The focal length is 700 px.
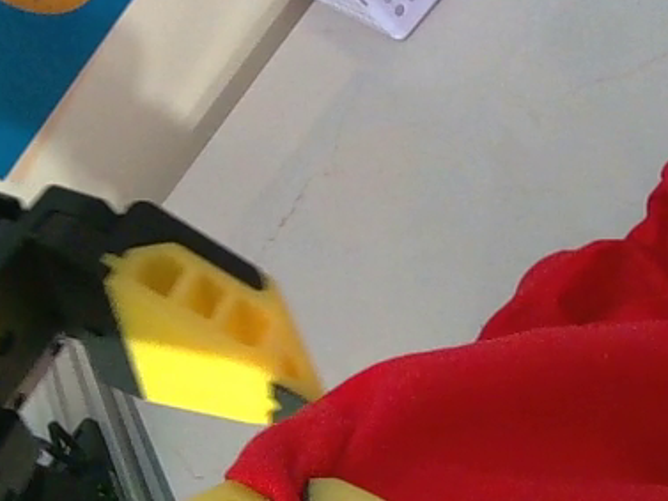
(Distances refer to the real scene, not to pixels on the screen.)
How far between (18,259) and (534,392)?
12.4cm

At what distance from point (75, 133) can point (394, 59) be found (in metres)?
0.34

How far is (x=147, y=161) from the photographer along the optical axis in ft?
2.44

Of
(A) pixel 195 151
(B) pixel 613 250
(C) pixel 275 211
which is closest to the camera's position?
(B) pixel 613 250

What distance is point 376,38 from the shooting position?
58.0 centimetres

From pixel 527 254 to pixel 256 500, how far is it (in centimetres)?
31.6

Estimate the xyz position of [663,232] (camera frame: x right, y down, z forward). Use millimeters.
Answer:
(135, -7, 295)

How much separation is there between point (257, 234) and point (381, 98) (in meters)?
0.14

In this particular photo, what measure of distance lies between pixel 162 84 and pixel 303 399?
2.019 feet

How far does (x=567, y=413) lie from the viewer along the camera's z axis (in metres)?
0.17

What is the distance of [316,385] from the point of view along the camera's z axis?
16.7 cm

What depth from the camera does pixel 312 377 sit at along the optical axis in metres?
0.17

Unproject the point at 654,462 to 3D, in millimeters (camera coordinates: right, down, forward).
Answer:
(87, 58, 193)

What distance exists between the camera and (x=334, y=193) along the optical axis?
51.6 centimetres

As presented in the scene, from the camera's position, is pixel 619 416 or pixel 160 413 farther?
pixel 160 413

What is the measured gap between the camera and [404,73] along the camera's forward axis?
0.53 meters

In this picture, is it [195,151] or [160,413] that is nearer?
[160,413]

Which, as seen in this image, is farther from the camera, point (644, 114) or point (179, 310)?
point (644, 114)

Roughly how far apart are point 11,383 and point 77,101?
0.57 meters

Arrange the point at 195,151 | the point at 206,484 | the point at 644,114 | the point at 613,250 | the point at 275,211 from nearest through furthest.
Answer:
1. the point at 613,250
2. the point at 644,114
3. the point at 206,484
4. the point at 275,211
5. the point at 195,151

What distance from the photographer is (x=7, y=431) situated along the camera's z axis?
0.17m

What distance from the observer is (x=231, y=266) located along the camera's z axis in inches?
6.83

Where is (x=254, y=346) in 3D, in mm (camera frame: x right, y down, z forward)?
(-19, 23, 165)
